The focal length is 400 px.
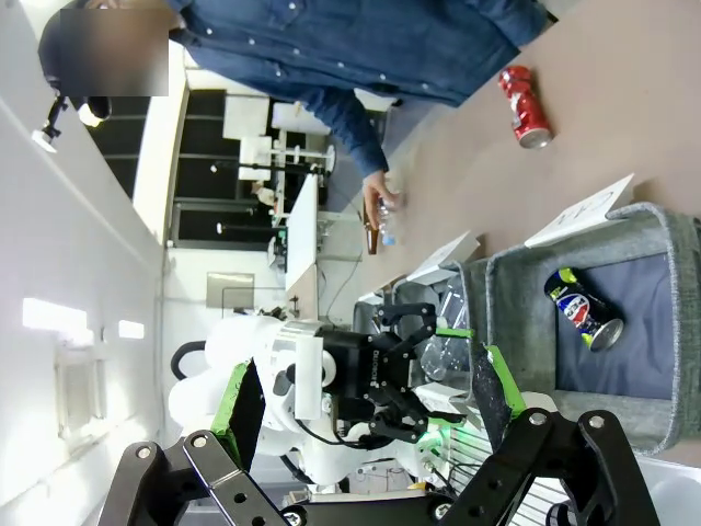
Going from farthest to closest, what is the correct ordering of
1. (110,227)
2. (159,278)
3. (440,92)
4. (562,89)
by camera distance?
(159,278) → (110,227) → (440,92) → (562,89)

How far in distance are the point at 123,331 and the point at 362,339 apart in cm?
407.7

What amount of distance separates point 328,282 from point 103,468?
8.088 feet

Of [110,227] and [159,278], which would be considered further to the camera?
[159,278]

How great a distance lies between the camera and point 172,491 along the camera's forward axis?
0.094 m

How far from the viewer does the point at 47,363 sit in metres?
2.031

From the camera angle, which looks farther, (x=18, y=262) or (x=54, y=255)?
(x=54, y=255)

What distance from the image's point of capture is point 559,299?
444 mm

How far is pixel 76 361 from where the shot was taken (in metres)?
2.490

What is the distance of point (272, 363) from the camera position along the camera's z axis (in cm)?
43.4

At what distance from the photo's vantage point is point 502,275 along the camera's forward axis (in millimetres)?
519

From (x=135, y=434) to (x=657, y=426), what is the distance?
447.7 cm

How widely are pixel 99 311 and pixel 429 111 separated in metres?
3.204

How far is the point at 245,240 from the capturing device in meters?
5.981

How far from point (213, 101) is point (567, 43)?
664.6cm

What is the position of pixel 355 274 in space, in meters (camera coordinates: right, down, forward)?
(0.034, 0.032, 3.034)

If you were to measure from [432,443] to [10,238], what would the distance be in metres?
2.335

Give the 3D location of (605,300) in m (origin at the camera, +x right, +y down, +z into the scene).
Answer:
(0.311, 0.037, 0.422)

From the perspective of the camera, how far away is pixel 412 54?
0.656 metres

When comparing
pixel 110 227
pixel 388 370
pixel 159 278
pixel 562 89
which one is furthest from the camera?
pixel 159 278

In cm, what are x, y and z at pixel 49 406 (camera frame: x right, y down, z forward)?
(-194.9, 87.8, 196.5)

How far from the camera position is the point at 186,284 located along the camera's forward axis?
18.477 feet

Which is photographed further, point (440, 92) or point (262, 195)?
point (262, 195)
